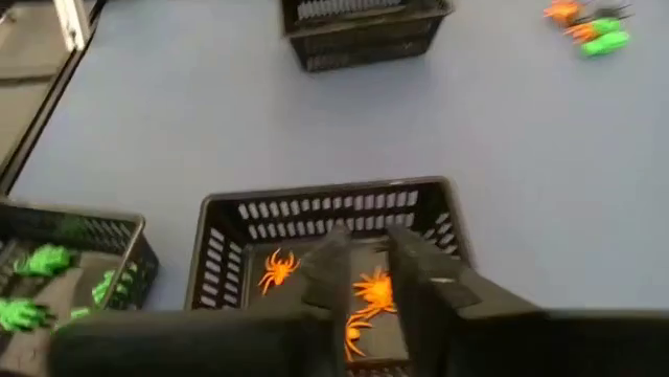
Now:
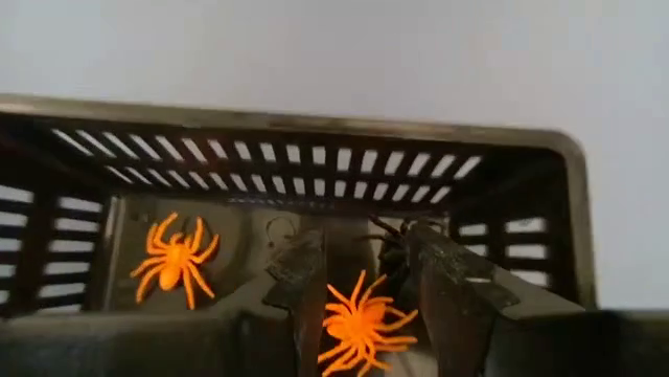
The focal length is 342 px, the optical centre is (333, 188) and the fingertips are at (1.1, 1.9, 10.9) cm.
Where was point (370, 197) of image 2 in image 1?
[374, 225]
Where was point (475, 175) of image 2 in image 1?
[418, 202]
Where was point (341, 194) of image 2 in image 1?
[360, 226]
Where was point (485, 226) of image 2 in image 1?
[433, 231]
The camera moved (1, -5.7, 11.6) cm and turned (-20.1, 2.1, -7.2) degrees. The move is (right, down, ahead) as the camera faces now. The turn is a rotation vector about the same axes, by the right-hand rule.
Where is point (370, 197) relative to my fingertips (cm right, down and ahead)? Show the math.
In image 1: (374, 225)
Lens distortion: small
Without the rotation = (374, 225) rotated by (20.1, -2.1, 7.2) degrees = (365, 108)
Parallax in y = 108 - 197 = -89 px
Pixels from centre = 108 - 188 = -80 px
Depth = (focal length · move down - pixels from centre · move ahead) / parallax = (342 · (-5.7) - (-80) · 11.6) / (-89) = (-1949.4 - (-928)) / (-89) = -1021.4 / (-89) = 11.5 cm
Right of the camera = (x - centre x) · depth / focal length = (370 - 333) · 11.5 / 342 = 1.2 cm
Down from the camera = (y - centre y) · depth / focal length = (197 - 188) · 11.5 / 342 = 0.3 cm
Offset = (right, down, depth) - fingertips = (1.2, 0.3, 11.5) - (1.1, 1.9, 10.9) = (0.1, -1.6, 0.6) cm
Would the fingertips close on that exact spot? maybe
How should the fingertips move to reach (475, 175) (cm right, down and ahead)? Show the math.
In image 1: (418, 202)
Lens distortion: small
Without the rotation = (418, 202) rotated by (20.1, -2.1, 7.2) degrees = (413, 90)
Parallax in y = 90 - 175 = -85 px
Pixels from centre = 90 - 188 = -98 px
Depth = (focal length · move down - pixels from centre · move ahead) / parallax = (342 · (-5.7) - (-98) · 11.6) / (-85) = (-1949.4 - (-1136.8)) / (-85) = -812.6 / (-85) = 9.6 cm
Right of the camera = (x - centre x) · depth / focal length = (475 - 333) · 9.6 / 342 = 4.0 cm
Down from the camera = (y - centre y) · depth / focal length = (175 - 188) · 9.6 / 342 = -0.4 cm
Offset = (right, down, depth) - fingertips = (4.0, -0.4, 9.6) - (1.1, 1.9, 10.9) = (2.9, -2.3, -1.3) cm
Would the fingertips close on that exact spot? no
